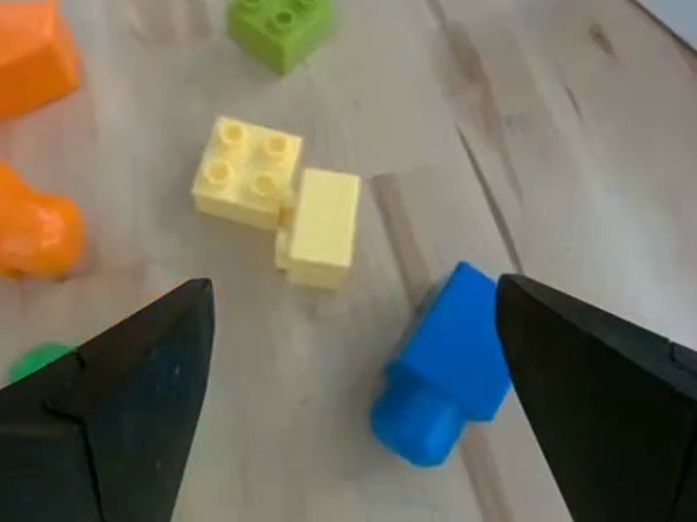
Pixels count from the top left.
Please give the horizontal and the vertical move that line up the jaws with the green block seen at <282, 14>. I need it in cm.
2.5cm to the left / 5.3cm up
By how much should the gripper move forward to bring its tips level with the blue block seen at <445, 361> in cm?
4.1cm
Can you confirm the blue block seen at <445, 361> lies to the right of the end effector? Write 1 for yes and 0 for no.
1
Forward distance along the tool axis, fingertips to the green block seen at <282, 14> in cm?
13.6cm
